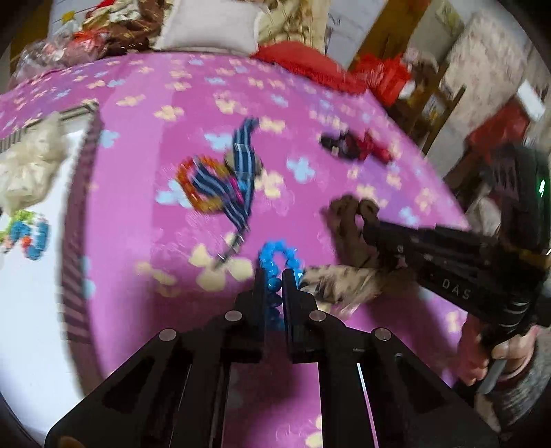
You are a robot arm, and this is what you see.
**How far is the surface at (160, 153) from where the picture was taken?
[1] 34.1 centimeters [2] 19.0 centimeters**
[2]

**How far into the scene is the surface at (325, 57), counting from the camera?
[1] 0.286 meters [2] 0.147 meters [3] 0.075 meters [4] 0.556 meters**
[4]

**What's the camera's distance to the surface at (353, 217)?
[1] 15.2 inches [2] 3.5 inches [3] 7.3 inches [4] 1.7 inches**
[3]

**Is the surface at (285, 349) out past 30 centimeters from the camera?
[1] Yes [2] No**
[2]

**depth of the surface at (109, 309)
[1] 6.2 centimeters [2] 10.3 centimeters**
[2]

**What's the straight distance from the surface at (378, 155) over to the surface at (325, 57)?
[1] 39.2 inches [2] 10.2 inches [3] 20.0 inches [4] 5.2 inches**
[3]

